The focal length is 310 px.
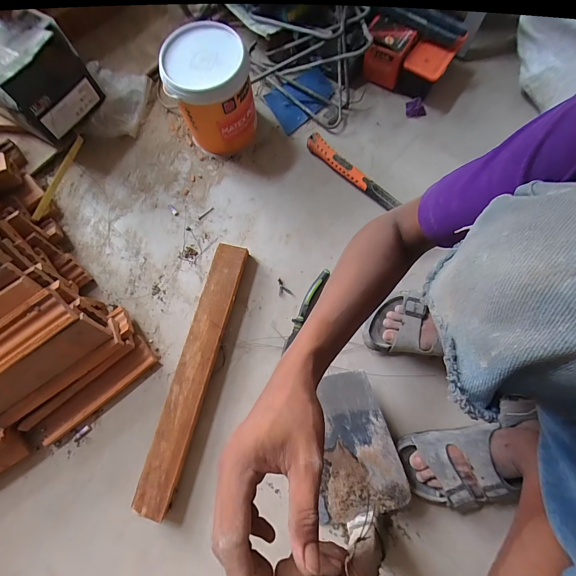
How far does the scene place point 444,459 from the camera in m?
0.48

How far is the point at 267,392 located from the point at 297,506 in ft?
0.26

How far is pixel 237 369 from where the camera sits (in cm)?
58.2

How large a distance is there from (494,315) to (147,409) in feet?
1.92

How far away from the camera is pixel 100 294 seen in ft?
2.03

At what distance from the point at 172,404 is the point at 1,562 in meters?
0.38

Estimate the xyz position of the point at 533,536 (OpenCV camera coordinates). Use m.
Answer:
(0.217, 0.219, 0.274)

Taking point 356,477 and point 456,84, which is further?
point 456,84

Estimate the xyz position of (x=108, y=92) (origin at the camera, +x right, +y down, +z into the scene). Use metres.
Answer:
(-0.389, -0.424, 0.672)

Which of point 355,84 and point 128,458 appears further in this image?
point 355,84

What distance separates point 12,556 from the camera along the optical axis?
52.3 cm

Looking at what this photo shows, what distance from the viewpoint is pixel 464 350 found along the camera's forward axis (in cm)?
16.8

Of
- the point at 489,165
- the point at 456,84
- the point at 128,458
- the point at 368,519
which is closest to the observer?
the point at 489,165

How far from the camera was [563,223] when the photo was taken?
0.14m

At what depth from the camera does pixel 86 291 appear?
0.62 meters

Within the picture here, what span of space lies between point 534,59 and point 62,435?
3.832ft

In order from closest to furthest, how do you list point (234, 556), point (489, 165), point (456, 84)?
point (234, 556)
point (489, 165)
point (456, 84)

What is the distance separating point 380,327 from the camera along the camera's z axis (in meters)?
0.56

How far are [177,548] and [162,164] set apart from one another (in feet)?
2.39

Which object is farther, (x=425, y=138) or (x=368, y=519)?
(x=425, y=138)

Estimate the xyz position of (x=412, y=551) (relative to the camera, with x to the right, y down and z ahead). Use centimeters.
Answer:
(20.1, 42.4, 50.0)

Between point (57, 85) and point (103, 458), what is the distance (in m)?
0.70

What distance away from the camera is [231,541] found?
19.2 centimetres
